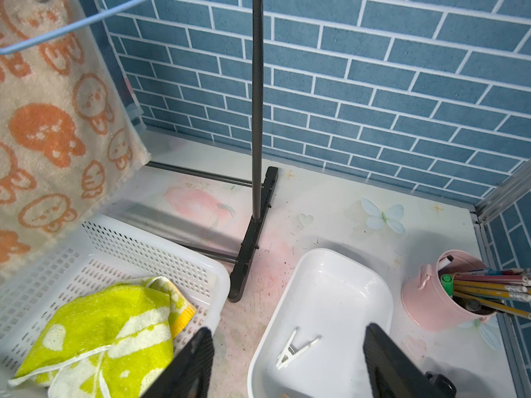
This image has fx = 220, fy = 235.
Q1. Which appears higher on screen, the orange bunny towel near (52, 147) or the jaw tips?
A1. the orange bunny towel near (52, 147)

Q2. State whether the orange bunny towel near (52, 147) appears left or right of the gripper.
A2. left

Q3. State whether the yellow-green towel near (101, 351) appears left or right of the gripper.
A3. left

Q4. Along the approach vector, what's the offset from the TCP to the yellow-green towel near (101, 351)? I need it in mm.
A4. 131 millimetres

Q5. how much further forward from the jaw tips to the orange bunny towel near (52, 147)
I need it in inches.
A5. 8.4 inches

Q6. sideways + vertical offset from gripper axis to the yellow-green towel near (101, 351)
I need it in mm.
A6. left: 257 millimetres, down: 223 millimetres

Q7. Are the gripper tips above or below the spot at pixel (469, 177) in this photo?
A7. below

